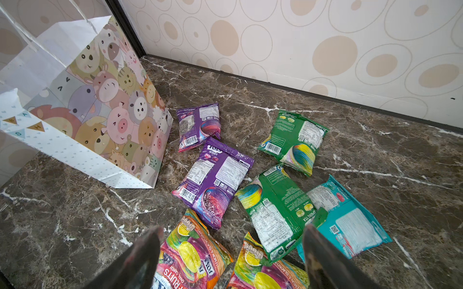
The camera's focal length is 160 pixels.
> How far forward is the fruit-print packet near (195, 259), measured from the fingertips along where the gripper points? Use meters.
0.111 meters
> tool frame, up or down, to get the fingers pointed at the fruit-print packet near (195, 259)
down
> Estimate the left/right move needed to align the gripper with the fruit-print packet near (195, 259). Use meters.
left 0.062 meters
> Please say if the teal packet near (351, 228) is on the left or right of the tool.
right
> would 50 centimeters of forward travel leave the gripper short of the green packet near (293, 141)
no
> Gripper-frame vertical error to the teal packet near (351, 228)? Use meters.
down 0.173 meters
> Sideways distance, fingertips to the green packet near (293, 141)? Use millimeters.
right 155 millimeters
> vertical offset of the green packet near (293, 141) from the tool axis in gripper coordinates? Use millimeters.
down 88 millimeters
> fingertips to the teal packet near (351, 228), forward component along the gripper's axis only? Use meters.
0.132 meters
